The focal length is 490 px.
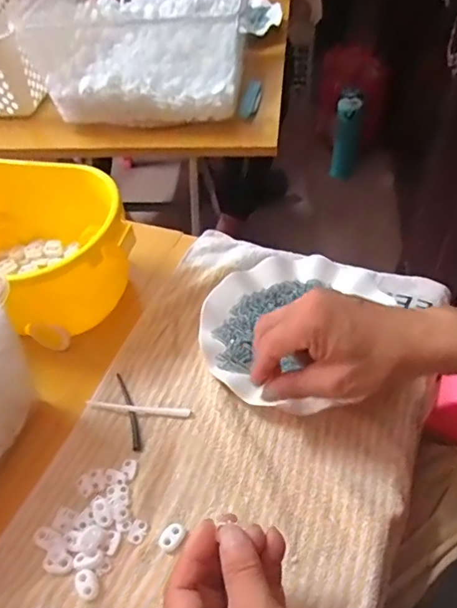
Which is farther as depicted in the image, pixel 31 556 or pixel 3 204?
pixel 3 204

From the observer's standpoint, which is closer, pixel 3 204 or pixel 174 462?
pixel 174 462

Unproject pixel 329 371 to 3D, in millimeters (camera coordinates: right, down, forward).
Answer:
(71, 49, 337)

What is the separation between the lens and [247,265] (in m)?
0.548

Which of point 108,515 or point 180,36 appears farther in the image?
point 180,36

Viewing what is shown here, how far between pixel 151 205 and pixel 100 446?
3.459 feet

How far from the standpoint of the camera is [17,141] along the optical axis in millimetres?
836

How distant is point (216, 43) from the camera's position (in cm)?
80.6

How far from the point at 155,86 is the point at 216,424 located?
1.720ft

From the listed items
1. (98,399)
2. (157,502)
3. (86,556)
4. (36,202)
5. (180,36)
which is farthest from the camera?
(180,36)

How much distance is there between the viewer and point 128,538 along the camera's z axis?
0.350m

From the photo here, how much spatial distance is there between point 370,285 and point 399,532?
238mm

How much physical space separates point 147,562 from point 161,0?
86.5 cm

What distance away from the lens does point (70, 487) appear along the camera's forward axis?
38.7 centimetres

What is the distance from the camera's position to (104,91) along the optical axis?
0.743m

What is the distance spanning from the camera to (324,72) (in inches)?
67.78

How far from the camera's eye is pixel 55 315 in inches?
18.22

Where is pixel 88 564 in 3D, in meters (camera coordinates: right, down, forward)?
(-0.104, 0.193, 0.335)

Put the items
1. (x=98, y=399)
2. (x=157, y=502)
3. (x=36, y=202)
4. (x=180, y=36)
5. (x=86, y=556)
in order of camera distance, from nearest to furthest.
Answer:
(x=86, y=556), (x=157, y=502), (x=98, y=399), (x=36, y=202), (x=180, y=36)

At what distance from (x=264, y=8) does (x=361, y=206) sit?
70.2cm

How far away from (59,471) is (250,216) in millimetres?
1276

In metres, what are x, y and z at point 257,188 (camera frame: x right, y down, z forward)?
(0.086, -0.321, 1.518)

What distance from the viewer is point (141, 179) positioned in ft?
4.437
